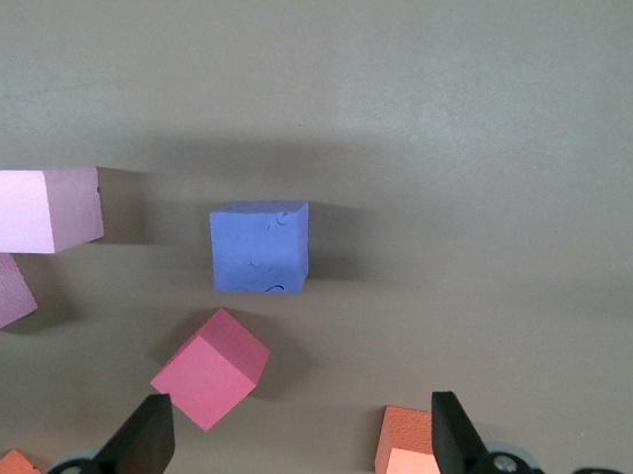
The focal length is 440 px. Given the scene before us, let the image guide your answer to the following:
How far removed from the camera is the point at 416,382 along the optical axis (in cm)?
38.7

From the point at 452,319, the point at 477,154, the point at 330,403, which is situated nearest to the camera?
the point at 477,154

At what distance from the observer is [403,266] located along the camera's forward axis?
14.40 inches

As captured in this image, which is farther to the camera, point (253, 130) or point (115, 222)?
point (115, 222)

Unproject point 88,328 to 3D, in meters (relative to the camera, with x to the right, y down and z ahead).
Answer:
(-0.206, 0.083, 0.403)

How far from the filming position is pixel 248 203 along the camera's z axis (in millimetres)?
352

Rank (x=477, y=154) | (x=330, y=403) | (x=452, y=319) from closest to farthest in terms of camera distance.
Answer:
1. (x=477, y=154)
2. (x=452, y=319)
3. (x=330, y=403)

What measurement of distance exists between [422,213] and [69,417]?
0.381m

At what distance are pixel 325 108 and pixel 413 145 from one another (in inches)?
2.93

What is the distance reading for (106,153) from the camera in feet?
1.202

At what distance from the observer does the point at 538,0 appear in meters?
0.315

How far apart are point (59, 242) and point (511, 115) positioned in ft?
1.148

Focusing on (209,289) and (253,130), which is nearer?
(253,130)

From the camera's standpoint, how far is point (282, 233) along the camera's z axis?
0.309 metres

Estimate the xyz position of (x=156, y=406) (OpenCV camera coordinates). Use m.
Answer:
(-0.050, 0.053, 0.139)

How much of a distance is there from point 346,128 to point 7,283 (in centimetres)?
31.3

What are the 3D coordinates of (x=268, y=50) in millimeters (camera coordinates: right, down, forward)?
(-36, -143, 339)

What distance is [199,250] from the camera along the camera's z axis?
0.378 m

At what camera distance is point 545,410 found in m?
0.383

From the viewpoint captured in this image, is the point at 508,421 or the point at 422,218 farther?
the point at 508,421

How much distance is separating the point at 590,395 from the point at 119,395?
427 millimetres

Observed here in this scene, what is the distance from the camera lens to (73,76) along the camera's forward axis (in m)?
0.355

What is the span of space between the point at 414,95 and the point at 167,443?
0.950 ft
